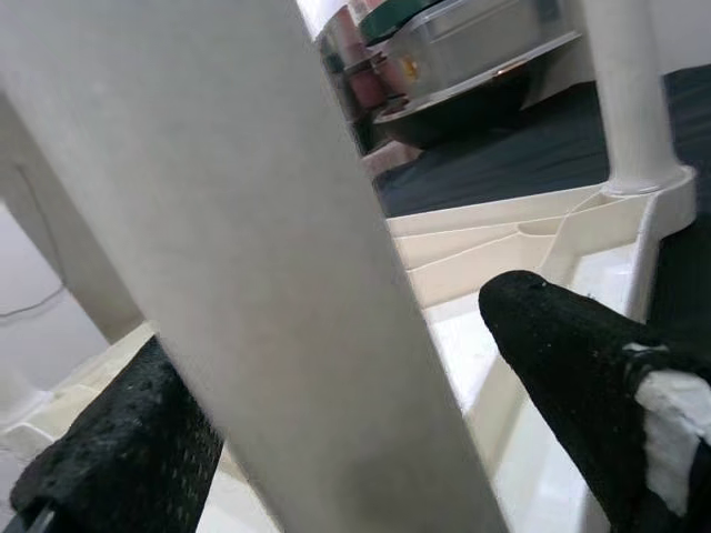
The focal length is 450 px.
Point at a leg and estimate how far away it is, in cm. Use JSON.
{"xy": [257, 257], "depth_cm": 5.9}
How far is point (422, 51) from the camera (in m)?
0.844
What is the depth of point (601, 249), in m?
0.308
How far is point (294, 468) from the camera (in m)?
0.066
